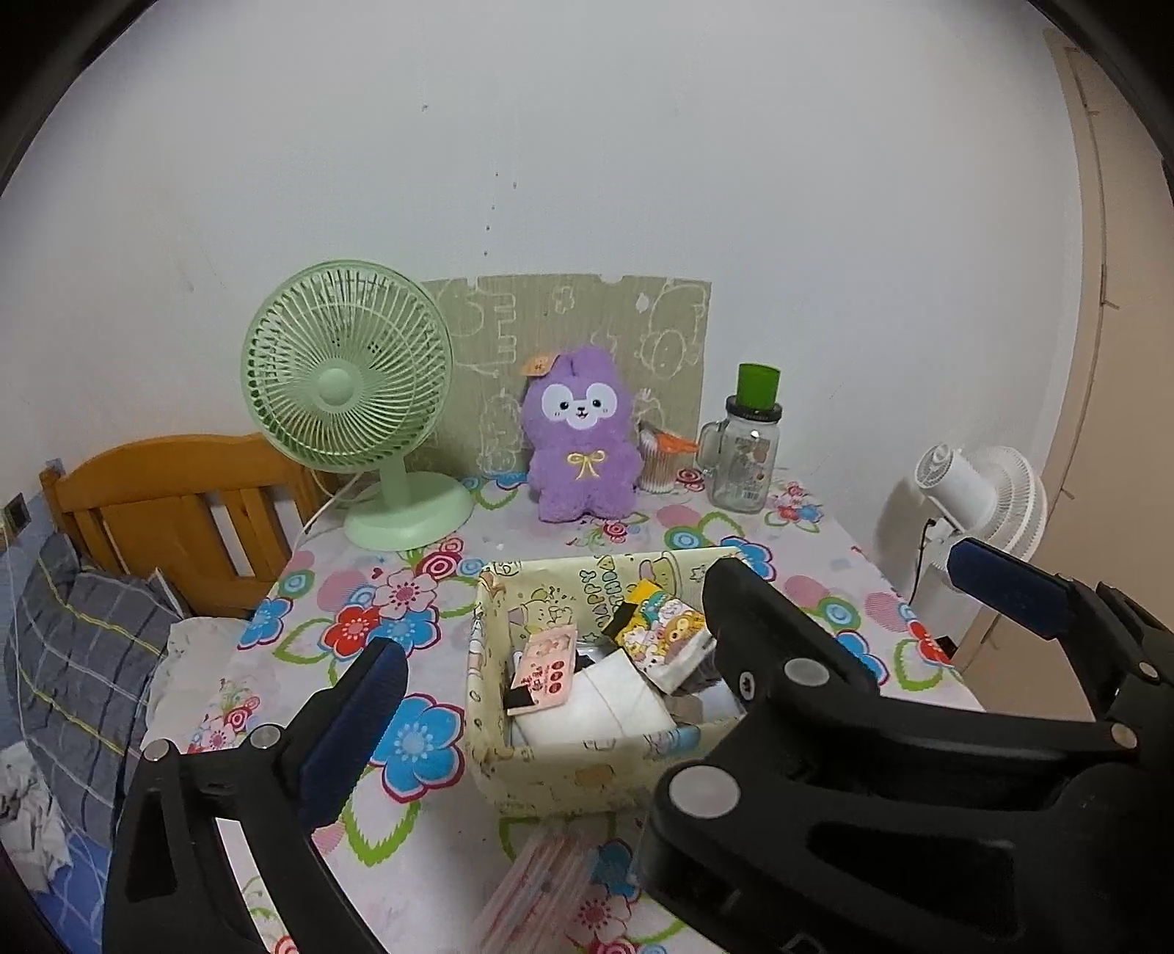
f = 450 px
21 cm: is the purple plush rabbit wider than that? No.
camera to the green desk fan distance pls
A rough figure will do. Tell me briefly. 35 cm from the camera.
Between the green lid and the pale yellow fabric box, what's closest to the camera? Tell me briefly. Closer: the pale yellow fabric box
Camera-to-purple plush rabbit range? A rough figure will do. Answer in a sentence. That's 52 cm.
